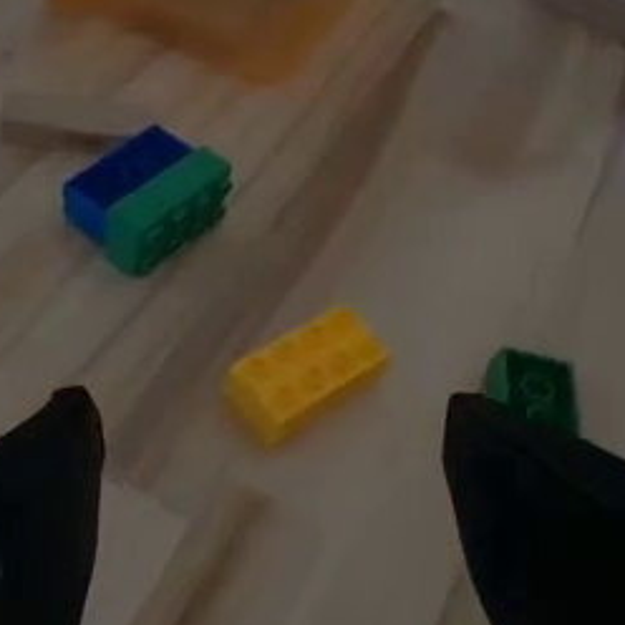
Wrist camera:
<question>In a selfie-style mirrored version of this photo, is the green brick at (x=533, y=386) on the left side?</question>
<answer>yes</answer>
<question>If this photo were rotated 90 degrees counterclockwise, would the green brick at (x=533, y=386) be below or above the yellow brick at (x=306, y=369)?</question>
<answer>above</answer>
